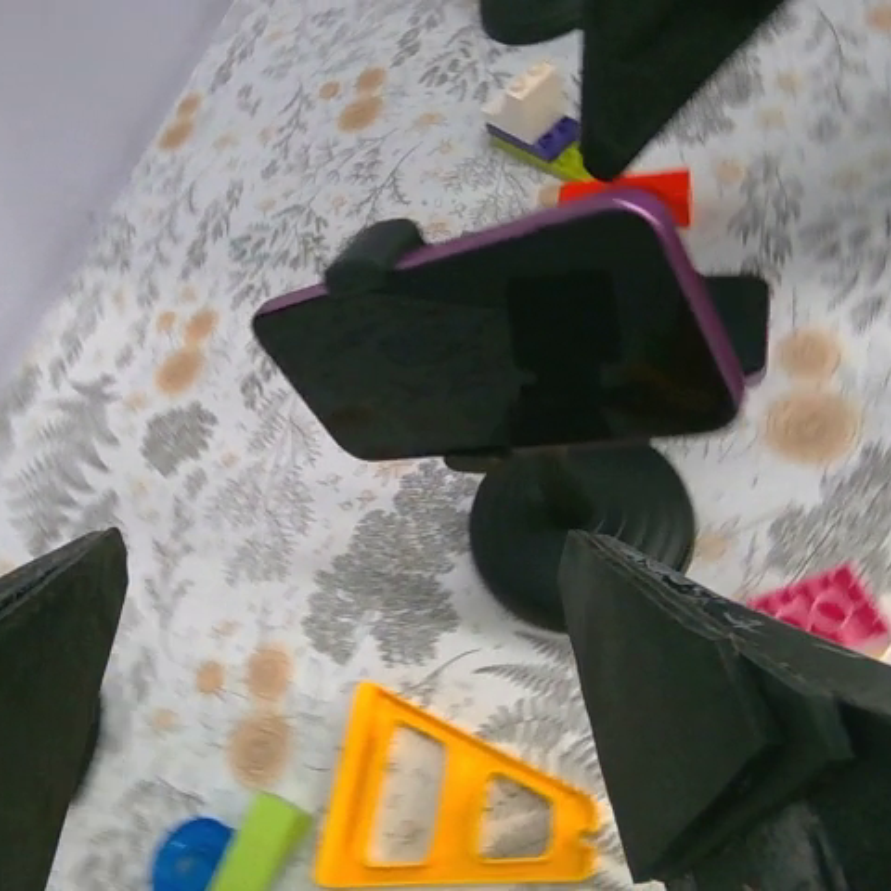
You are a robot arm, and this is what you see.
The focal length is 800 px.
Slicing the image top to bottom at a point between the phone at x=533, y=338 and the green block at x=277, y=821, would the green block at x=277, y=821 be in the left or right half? left
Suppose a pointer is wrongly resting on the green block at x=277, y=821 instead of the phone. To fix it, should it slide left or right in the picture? right
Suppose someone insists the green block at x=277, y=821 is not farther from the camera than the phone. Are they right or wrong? wrong
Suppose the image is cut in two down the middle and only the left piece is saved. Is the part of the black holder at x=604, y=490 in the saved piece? no
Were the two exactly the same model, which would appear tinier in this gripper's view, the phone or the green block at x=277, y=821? the green block
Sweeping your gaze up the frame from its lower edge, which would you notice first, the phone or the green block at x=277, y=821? the green block
